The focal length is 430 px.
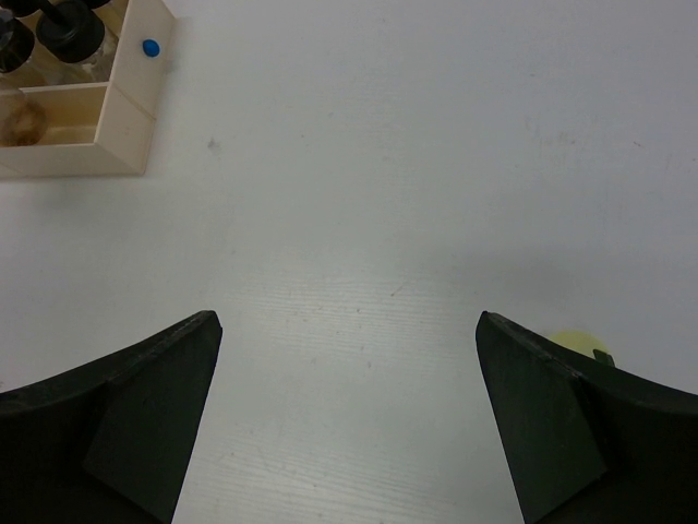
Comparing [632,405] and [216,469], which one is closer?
[632,405]

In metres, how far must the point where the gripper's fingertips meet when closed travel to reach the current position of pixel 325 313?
0.26

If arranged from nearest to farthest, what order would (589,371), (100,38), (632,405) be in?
(632,405) → (589,371) → (100,38)

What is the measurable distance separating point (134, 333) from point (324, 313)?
0.678 feet

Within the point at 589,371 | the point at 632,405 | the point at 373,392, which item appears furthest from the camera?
the point at 373,392

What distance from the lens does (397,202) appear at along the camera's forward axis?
1.393 feet

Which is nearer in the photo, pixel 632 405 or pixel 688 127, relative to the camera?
pixel 632 405

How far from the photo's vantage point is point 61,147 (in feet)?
1.47

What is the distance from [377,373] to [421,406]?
4.7 cm

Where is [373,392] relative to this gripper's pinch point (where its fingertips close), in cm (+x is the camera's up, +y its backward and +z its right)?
(-9.7, -23.3, 2.5)

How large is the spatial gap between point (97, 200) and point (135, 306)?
0.483ft

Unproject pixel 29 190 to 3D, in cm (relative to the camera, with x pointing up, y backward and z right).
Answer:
(8.8, -53.3, -39.6)

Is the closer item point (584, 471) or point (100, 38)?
point (584, 471)

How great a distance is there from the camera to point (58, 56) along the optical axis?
0.44 m

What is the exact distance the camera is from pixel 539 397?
0.320 ft

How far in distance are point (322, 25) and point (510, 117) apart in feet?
0.81

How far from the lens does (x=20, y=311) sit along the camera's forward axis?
488mm

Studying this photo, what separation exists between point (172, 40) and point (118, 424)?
1.913ft

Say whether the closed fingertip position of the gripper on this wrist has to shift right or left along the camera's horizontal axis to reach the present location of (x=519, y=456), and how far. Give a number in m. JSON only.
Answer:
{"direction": "right", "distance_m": 0.045}

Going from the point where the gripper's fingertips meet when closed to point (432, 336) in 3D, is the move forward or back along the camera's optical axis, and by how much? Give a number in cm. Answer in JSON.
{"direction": "forward", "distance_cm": 23.5}

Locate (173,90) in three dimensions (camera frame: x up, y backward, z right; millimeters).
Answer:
(210, -525, -211)

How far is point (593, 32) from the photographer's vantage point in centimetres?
42.8

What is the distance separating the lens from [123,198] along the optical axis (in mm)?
498

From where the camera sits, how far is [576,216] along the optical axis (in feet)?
1.26

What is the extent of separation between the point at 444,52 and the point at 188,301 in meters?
0.38

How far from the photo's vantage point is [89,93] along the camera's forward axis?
46.9 cm

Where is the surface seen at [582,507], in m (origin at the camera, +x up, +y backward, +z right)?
(-0.046, -0.080, 0.045)
